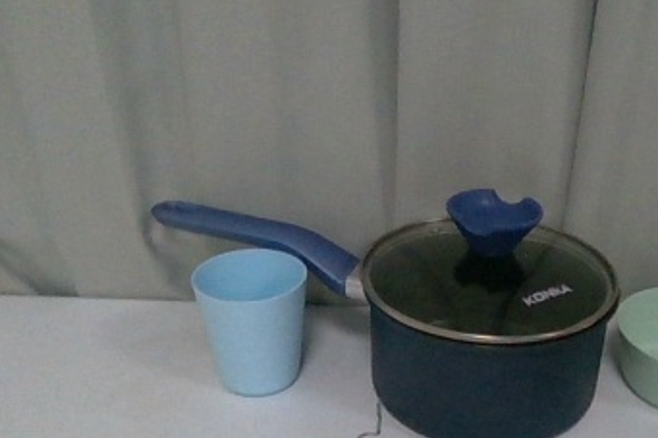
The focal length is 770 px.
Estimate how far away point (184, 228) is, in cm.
58.0
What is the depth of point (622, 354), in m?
0.56
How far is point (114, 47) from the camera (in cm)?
51.7
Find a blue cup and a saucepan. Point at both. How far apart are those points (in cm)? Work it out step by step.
Blue cup: at (267, 278), depth ~ 56.0 cm
Saucepan: at (452, 371), depth ~ 46.7 cm
Difference across the image ~ 14.2 cm
Depth difference = 56.0 - 46.7 = 9.3 cm
Distance = sqrt(difference across the image**2 + depth difference**2) = sqrt(14.2**2 + 9.3**2) = 17.0 cm
